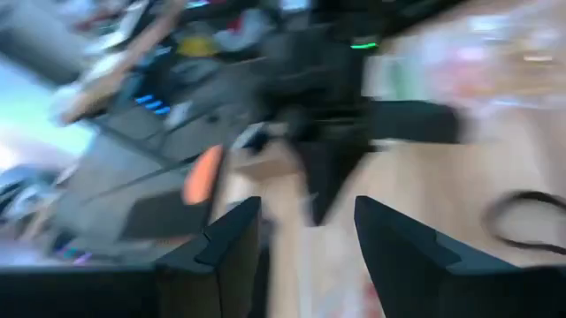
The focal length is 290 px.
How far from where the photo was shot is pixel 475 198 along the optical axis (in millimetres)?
286

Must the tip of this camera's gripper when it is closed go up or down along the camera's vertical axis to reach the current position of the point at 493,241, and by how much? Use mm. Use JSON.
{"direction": "down", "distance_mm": 55}

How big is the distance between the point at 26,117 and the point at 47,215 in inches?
95.78

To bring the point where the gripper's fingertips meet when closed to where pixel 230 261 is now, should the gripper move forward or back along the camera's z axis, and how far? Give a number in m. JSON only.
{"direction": "back", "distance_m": 0.046}

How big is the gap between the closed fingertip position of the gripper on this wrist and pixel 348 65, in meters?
0.12

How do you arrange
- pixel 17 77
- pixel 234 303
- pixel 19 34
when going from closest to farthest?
pixel 234 303 → pixel 19 34 → pixel 17 77

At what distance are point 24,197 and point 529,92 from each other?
2773 mm

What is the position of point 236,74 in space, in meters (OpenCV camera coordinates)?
(-0.028, -0.051, 0.169)

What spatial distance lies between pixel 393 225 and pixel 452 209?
0.858 ft

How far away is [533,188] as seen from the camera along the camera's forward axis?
0.26m

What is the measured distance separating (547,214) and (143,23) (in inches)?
53.84

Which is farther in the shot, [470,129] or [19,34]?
[19,34]

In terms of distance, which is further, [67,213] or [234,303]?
[67,213]

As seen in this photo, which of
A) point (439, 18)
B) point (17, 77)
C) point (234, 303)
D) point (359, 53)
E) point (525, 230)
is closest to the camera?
point (234, 303)

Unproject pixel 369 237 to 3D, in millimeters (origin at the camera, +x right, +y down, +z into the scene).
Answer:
(27, 24, 91)

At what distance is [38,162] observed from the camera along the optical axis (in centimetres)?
369.7

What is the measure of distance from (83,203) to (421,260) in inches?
188.86

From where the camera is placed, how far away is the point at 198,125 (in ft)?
9.46

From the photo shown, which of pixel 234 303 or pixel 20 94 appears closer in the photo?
pixel 234 303

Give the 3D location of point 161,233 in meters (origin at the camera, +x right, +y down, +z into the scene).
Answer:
(-1.005, 0.588, 2.321)

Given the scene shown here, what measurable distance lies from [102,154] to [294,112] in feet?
17.41

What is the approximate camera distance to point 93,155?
4.33 m

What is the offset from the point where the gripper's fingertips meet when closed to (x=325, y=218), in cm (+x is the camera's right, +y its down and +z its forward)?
(2.2, 2.6, 11.5)

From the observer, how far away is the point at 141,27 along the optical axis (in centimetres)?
116.4

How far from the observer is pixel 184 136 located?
297.9 centimetres

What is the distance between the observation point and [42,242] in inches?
79.84

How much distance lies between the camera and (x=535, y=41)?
1.052 feet
